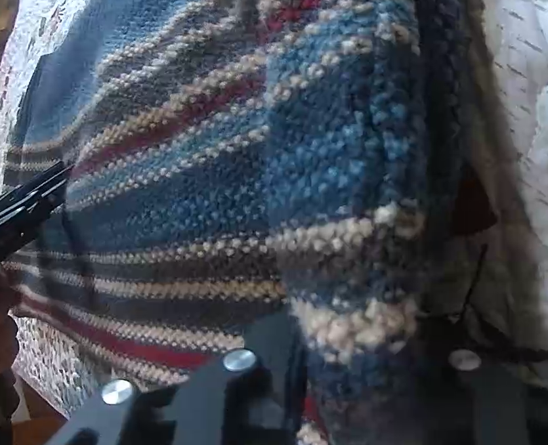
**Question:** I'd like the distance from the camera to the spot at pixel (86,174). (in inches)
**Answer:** 8.3 inches

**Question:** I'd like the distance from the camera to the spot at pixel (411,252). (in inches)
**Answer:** 3.1 inches

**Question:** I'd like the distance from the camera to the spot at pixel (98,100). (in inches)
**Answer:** 7.7 inches

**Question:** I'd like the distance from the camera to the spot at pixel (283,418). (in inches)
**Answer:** 2.9 inches

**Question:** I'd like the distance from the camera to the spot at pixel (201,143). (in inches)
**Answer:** 5.8 inches

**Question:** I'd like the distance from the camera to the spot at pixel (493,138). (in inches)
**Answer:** 3.8 inches

